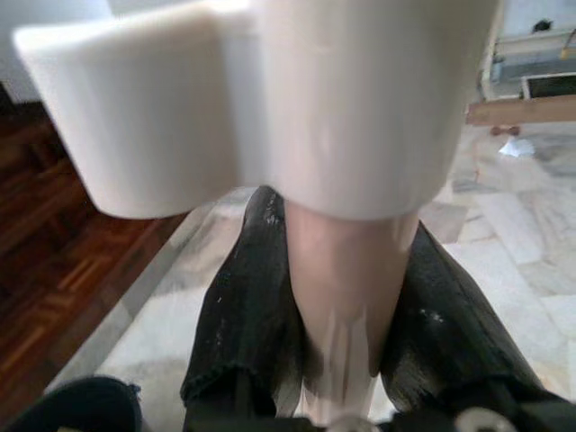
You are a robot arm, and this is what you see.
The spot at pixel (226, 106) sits 7 cm from the camera.
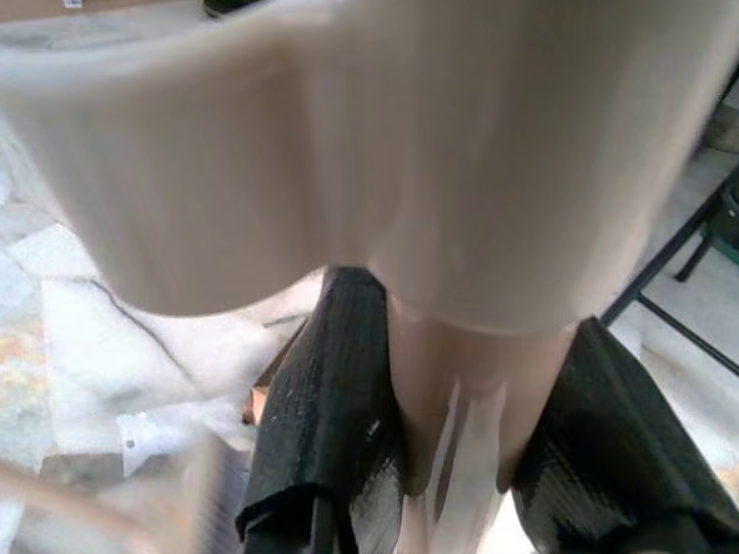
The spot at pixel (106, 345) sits 83 cm from the camera.
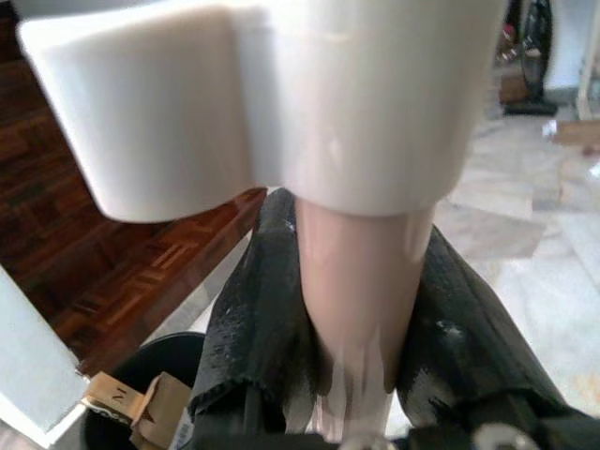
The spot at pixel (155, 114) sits 6 cm from the camera.
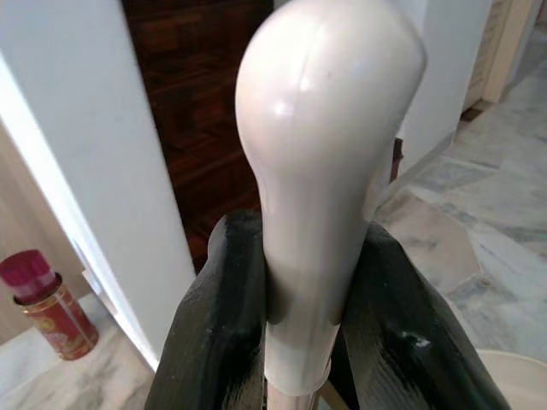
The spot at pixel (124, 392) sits 85 cm from the camera.
